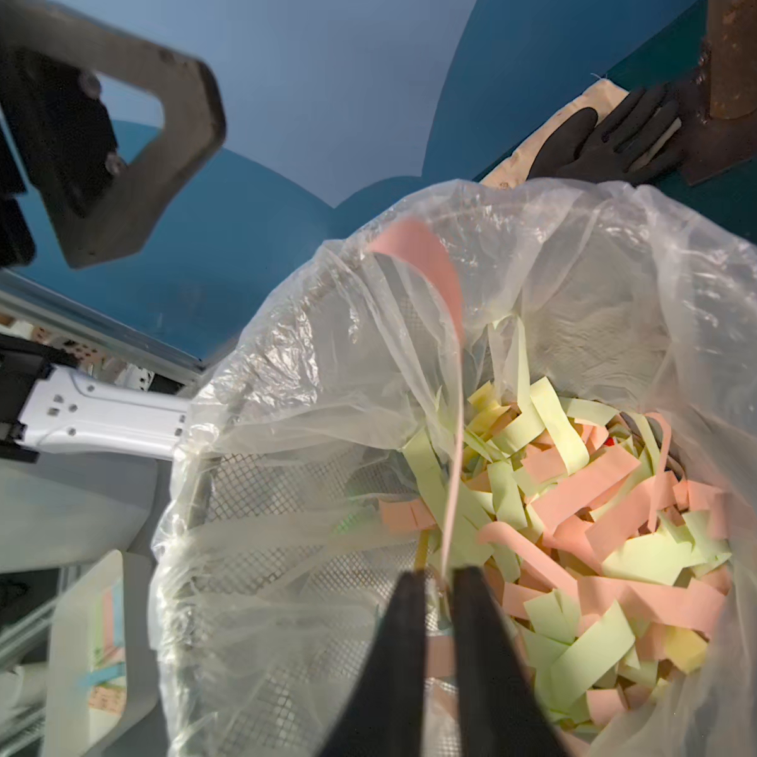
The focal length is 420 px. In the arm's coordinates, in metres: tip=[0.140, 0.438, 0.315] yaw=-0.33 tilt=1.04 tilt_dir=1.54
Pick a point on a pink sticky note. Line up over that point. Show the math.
Pink sticky note: at (586, 484)
Where the gripper would land: (432, 595)
Error right in the picture ≈ 0.014 m
Error up in the picture ≈ 0.064 m
Picture right, in the arm's axes = (cos(yaw), sin(yaw)) = (cos(-0.33), sin(-0.33)) = (0.946, -0.324)
Picture up, in the arm's axes = (-sin(yaw), cos(yaw)) = (0.324, 0.946)
Move = error right × picture right + error up × picture up = 0.014 × (0.946, -0.324) + 0.064 × (0.324, 0.946) = (0.034, 0.056) m
Goal = tip + move = (0.140, 0.438) + (0.034, 0.056) = (0.174, 0.494) m
Length of the move = √(0.034² + 0.056²) = 0.066 m
Already lined up (within 0.02 m)? 0.066 ≥ 0.02, so no
